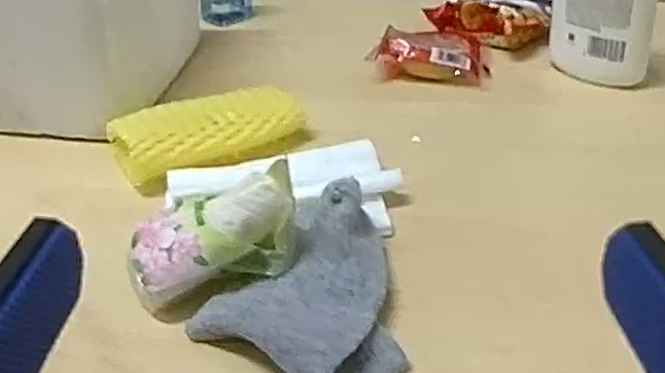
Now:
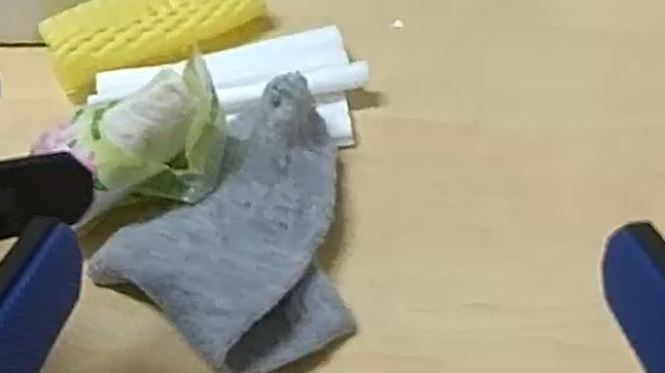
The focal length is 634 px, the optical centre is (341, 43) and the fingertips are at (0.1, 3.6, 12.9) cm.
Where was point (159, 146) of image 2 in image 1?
[254, 231]
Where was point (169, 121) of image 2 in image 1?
[264, 213]
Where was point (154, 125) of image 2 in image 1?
[252, 216]
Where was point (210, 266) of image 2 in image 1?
[298, 322]
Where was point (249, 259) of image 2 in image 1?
[328, 317]
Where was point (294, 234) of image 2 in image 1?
[360, 299]
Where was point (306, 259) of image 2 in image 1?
[372, 317]
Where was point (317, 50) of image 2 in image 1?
[355, 159]
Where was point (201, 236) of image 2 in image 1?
[286, 301]
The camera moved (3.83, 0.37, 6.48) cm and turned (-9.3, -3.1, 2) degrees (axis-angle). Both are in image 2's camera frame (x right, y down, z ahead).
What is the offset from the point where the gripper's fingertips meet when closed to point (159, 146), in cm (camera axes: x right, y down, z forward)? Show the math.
Match in image 1: (254, 231)
Lens distortion: small
With the camera's turn undone = (254, 231) rotated by (9.3, 3.1, -2) degrees = (296, 125)
Disparity in x = 296 - 159 = 137 px
Pixels from centre = 296 - 341 = -45 px
Depth = (focal length * move right - pixels from centre * move ahead) / disparity = (634 * 3.83 - (-45) * 6.48) / 137 = (2428.22 - (-291.6)) / 137 = 2719.82 / 137 = 19.9 cm
Right of the camera ~ -5.9 cm
Down from the camera ~ 3.4 cm
Offset = (right, down, depth) - fingertips = (-5.9, 3.4, 19.9) - (0.1, 3.6, 12.9) = (-6.0, -0.2, 7.0) cm
Between the fingers? no
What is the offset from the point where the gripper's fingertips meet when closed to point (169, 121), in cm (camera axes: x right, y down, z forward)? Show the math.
Match in image 1: (264, 213)
Lens distortion: small
With the camera's turn undone = (264, 213) rotated by (9.3, 3.1, -2) degrees = (304, 108)
Disparity in x = 304 - 169 = 135 px
Pixels from centre = 304 - 341 = -37 px
Depth = (focal length * move right - pixels from centre * move ahead) / disparity = (634 * 3.83 - (-37) * 6.48) / 135 = (2428.22 - (-239.76)) / 135 = 2667.98 / 135 = 19.8 cm
Right of the camera = (x - centre x) * depth / focal length = (169 - 341) * 19.8 / 634 = -5.4 cm
Down from the camera = (y - centre y) * depth / focal length = (121 - 43) * 19.8 / 634 = 2.4 cm
Offset = (right, down, depth) - fingertips = (-5.4, 2.4, 19.8) - (0.1, 3.6, 12.9) = (-5.5, -1.2, 6.9) cm
Between the fingers? no
